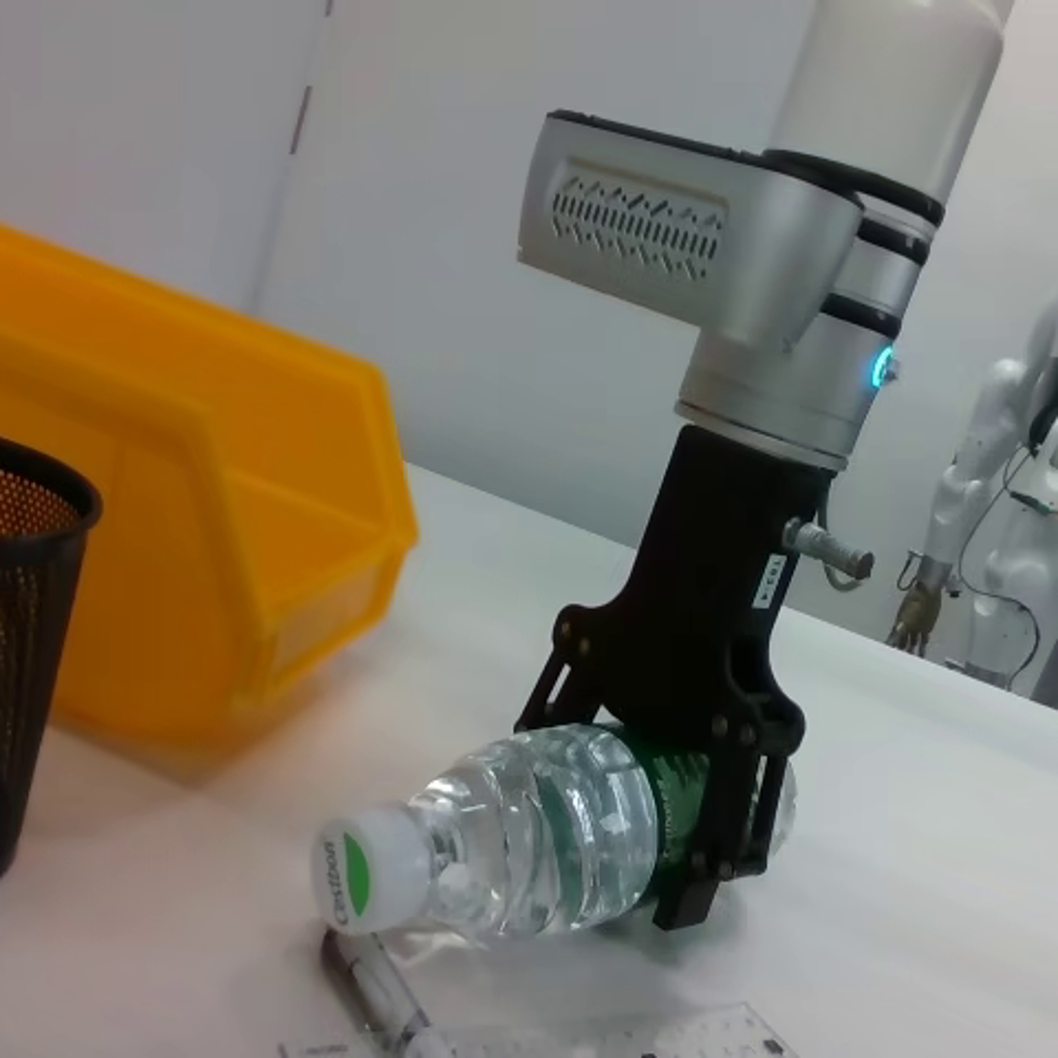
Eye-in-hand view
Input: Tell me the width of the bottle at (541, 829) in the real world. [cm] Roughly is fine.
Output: It's about 5 cm across.
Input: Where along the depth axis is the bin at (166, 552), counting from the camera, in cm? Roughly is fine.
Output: I'd say 42 cm.
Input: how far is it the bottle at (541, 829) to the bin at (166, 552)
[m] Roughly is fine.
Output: roughly 0.15 m
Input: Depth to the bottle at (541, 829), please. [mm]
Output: Estimated at 367 mm.
